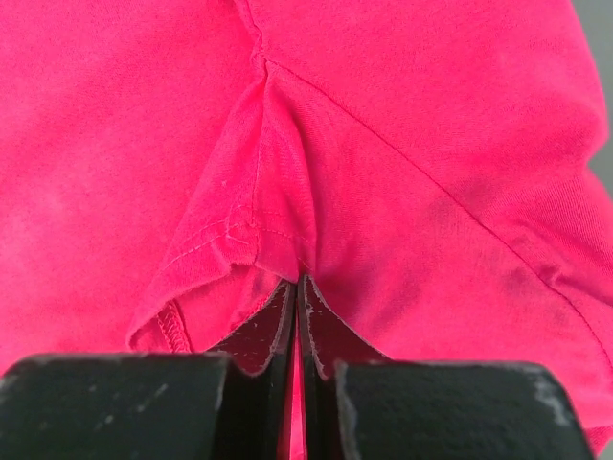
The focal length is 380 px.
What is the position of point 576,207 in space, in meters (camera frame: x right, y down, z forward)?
(0.095, -0.009, 0.131)

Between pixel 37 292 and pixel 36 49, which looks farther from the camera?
pixel 37 292

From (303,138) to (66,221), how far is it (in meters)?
0.094

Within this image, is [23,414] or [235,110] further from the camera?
[235,110]

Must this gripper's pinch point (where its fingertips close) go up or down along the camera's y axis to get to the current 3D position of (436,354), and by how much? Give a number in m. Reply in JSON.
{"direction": "down", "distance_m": 0.032}

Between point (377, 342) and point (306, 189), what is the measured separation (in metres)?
0.072

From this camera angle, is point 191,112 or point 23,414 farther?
point 191,112

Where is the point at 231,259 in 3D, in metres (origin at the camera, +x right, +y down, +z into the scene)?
(-0.026, 0.009, 0.131)

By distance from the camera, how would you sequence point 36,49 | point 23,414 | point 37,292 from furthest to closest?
point 37,292 > point 36,49 > point 23,414

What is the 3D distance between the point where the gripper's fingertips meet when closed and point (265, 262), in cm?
2.1

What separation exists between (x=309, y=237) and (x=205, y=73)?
0.223ft

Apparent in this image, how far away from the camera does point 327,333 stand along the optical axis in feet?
0.290

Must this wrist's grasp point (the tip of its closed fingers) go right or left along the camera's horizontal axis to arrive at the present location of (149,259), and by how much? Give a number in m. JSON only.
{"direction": "left", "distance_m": 0.058}

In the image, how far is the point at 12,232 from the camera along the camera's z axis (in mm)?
138

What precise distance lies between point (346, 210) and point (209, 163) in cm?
5.3

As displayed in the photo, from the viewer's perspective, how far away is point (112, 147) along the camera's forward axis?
0.438 ft

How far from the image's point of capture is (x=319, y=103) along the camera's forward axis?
0.132 metres

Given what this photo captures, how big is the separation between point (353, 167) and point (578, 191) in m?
0.078

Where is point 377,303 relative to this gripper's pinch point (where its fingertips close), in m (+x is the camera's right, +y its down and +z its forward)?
(0.032, 0.008, 0.002)

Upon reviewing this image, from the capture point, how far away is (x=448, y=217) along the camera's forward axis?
142 millimetres

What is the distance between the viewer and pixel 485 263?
14.6 centimetres

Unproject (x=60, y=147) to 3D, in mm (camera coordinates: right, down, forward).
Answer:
(-88, -31, 132)

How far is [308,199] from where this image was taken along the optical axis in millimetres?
136

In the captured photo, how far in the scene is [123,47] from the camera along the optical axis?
0.124 m

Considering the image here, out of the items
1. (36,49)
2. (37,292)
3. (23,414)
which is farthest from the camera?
(37,292)

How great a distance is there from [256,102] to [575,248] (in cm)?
12.9

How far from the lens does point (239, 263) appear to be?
13.2 centimetres
